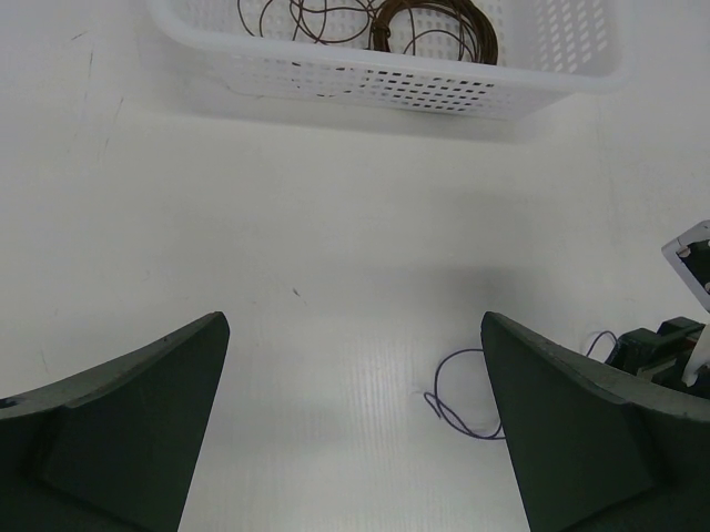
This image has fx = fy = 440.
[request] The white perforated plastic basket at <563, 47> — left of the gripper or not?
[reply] No
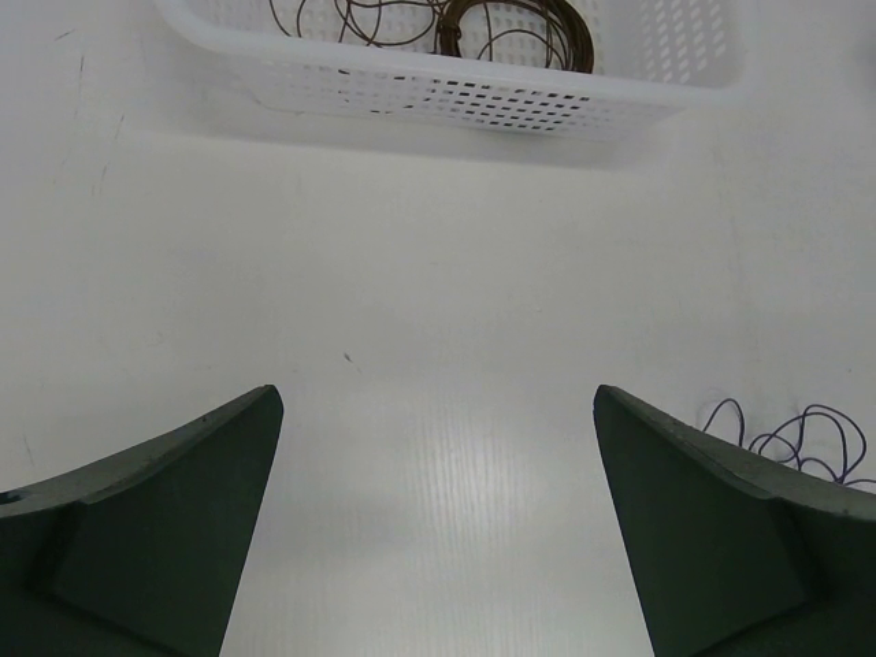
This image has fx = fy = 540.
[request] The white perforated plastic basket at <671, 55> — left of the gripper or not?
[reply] No
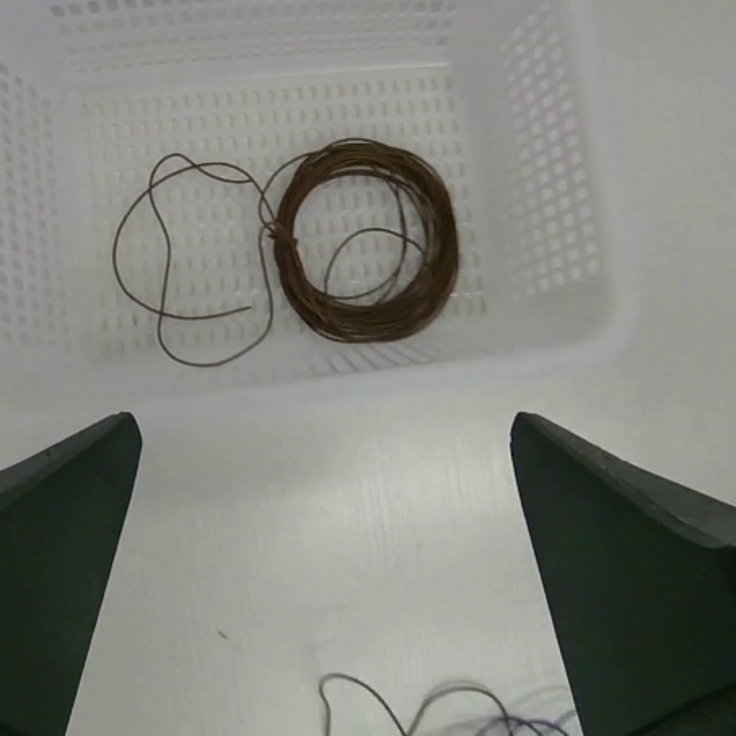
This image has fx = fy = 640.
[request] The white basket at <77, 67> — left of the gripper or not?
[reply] Yes
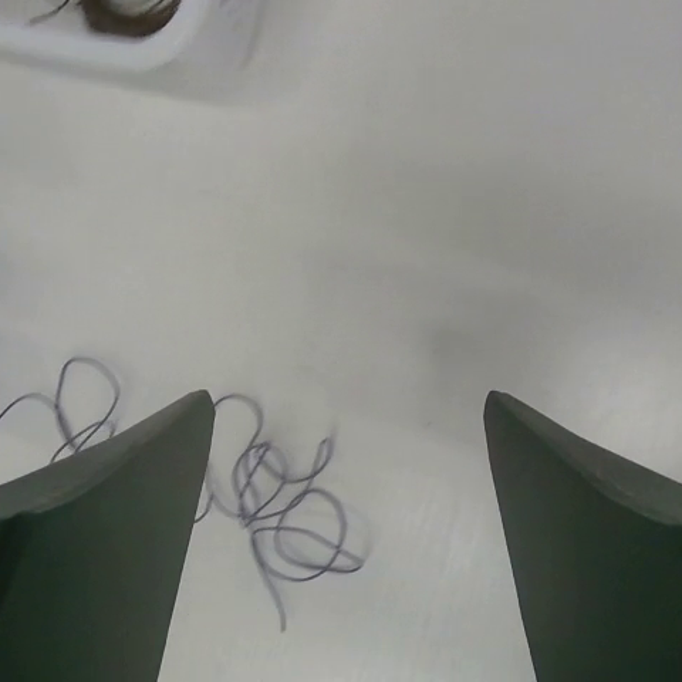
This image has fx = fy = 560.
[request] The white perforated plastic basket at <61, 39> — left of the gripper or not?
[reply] Yes
